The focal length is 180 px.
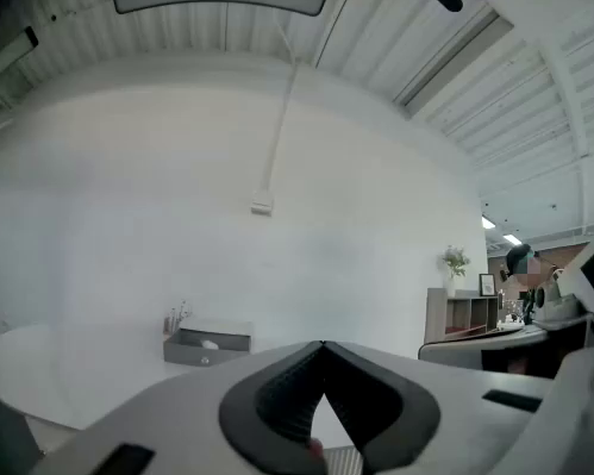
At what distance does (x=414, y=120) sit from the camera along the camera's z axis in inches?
49.71

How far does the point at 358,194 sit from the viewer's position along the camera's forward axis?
2.992 ft

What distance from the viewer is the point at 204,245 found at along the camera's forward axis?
69.9 cm

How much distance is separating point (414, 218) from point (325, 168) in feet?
2.075

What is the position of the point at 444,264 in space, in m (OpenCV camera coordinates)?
(0.991, 0.169, 0.964)

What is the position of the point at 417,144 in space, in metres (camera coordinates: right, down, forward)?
(0.926, -0.771, 1.174)

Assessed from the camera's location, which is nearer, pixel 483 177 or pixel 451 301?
pixel 451 301

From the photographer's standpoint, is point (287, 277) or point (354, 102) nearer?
point (287, 277)

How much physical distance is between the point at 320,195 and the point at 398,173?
599 mm

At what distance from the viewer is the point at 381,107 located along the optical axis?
1169 mm

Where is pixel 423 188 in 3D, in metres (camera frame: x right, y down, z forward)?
(0.866, -0.363, 1.062)

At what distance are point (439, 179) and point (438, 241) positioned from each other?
553 millimetres

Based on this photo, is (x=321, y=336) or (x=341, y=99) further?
(x=341, y=99)

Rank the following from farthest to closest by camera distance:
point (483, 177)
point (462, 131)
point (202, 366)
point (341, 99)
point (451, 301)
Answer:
1. point (483, 177)
2. point (462, 131)
3. point (341, 99)
4. point (451, 301)
5. point (202, 366)

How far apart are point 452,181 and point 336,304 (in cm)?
149.2

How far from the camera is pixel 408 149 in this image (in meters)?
1.124

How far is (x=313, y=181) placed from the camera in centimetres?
86.7

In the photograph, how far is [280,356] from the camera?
83 mm

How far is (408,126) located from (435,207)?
2.404ft

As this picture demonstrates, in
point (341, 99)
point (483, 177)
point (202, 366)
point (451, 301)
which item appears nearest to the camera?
point (202, 366)

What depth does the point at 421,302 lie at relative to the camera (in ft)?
2.817

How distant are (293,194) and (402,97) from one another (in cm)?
145.9

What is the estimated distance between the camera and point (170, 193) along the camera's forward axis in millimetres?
713
